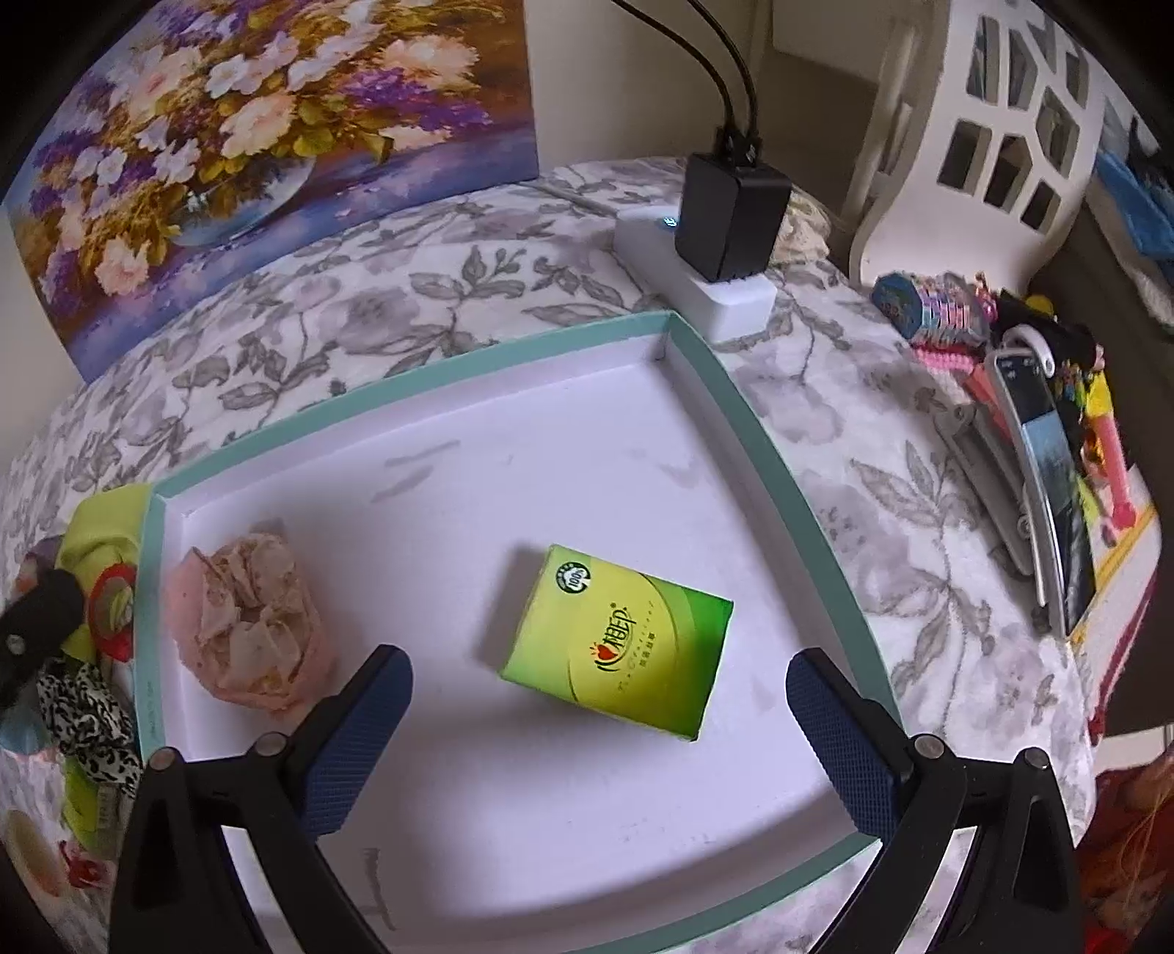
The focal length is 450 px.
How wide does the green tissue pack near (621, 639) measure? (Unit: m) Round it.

approx. 0.06 m

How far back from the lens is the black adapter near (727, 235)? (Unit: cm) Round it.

approx. 18 cm

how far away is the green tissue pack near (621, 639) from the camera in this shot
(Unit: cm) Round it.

approx. 13 cm

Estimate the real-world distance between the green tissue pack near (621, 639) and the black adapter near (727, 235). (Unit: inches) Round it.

approx. 7 in

